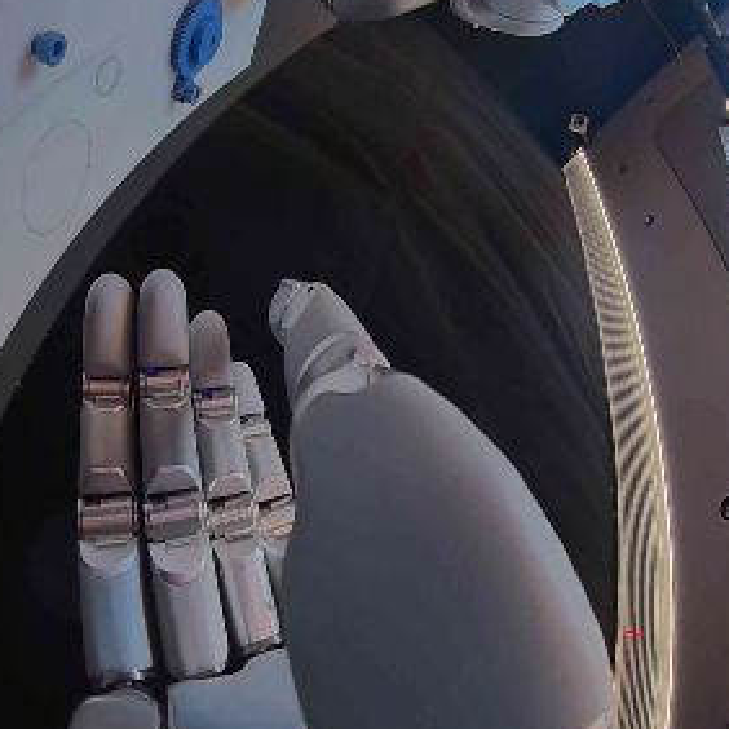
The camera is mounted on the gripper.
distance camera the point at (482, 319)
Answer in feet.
3.3 ft.
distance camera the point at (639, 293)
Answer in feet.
5.3 ft.
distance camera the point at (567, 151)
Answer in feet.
9.7 ft.
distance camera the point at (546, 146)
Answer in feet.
9.8 ft.
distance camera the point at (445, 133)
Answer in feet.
4.9 ft.
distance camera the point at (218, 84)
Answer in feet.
1.1 ft.
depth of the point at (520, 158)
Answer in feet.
7.0 ft.
